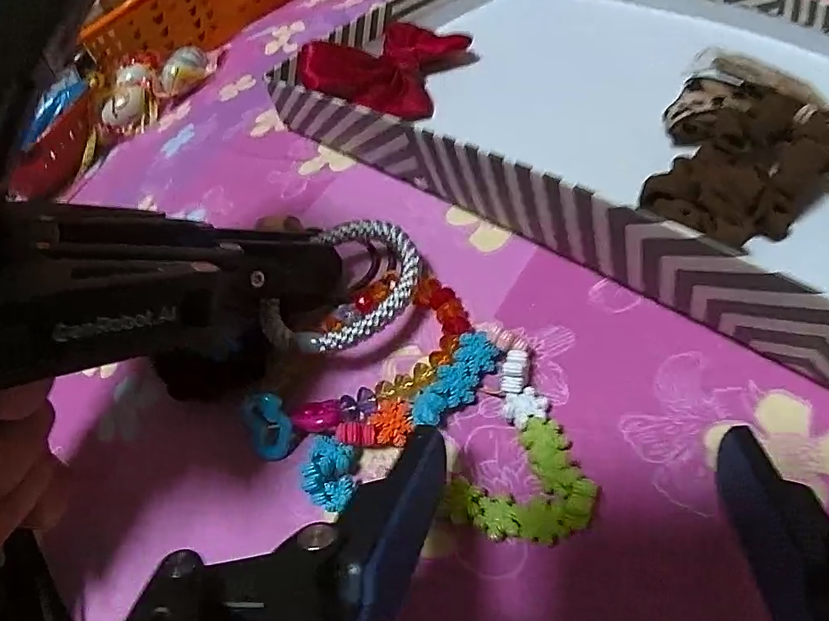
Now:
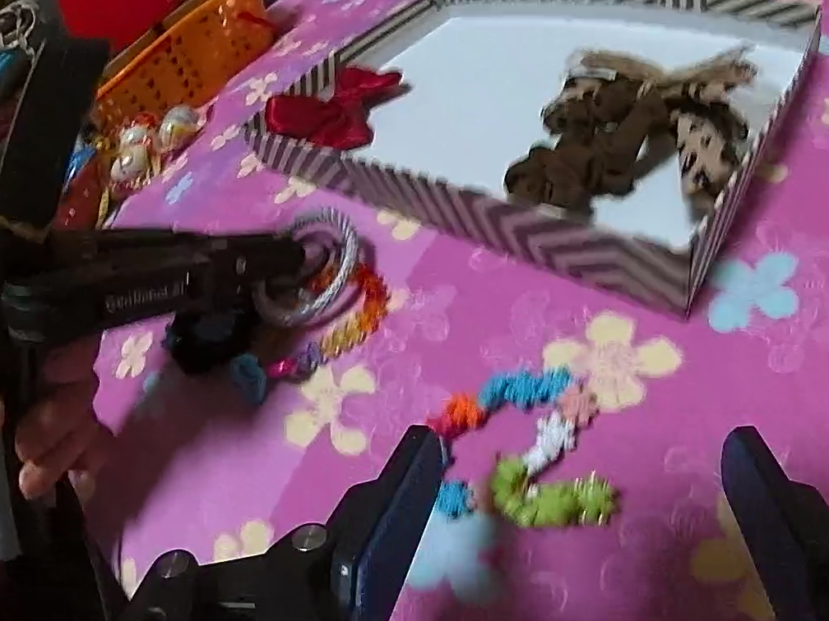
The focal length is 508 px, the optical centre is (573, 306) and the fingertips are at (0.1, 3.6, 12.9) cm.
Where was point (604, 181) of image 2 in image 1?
[767, 219]
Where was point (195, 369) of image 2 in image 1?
[188, 393]
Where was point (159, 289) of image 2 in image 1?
[139, 314]
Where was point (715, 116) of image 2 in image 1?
out of view
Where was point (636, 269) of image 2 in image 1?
out of view
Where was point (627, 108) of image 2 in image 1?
[784, 132]
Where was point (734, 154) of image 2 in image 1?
out of view
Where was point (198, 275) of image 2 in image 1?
[201, 290]
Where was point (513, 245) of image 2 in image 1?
[659, 285]
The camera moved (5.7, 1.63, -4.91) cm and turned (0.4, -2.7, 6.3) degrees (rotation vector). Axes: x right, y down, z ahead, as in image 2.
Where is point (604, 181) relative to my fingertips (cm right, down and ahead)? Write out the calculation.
Match in image 1: (767, 219)
Lens distortion: small
With the camera's turn undone = (767, 219) rotated by (-0.4, 2.7, -6.3) degrees = (784, 199)
Shift in x = 784 - 604 = 180 px
Pixels from centre = 784 - 573 = 211 px
Depth = (focal length * move right - pixels from centre * move ahead) / shift = (508 * 5.7 - 211 * (-4.91)) / 180 = (2895.6 - (-1036.01)) / 180 = 3931.61 / 180 = 21.8 cm
Right of the camera = (x - centre x) * depth / focal length = (604 - 573) * 21.8 / 508 = 1.3 cm
Down from the camera = (y - centre y) * depth / focal length = (181 - 306) * 21.8 / 508 = -5.4 cm
Offset = (right, down, depth) - fingertips = (1.3, -5.4, 21.8) - (0.1, 3.6, 12.9) = (1.2, -9.0, 8.9) cm
Between the fingers? no
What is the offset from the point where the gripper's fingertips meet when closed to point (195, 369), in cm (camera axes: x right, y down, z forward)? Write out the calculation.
Match in image 1: (188, 393)
Lens distortion: too large to triangulate
Estimated depth ~ 20.1 cm
Right of the camera ~ -18.9 cm
Down from the camera ~ 3.1 cm
Offset = (right, down, depth) - fingertips = (-18.9, 3.1, 20.1) - (0.1, 3.6, 12.9) = (-19.0, -0.5, 7.2) cm
Between the fingers? no
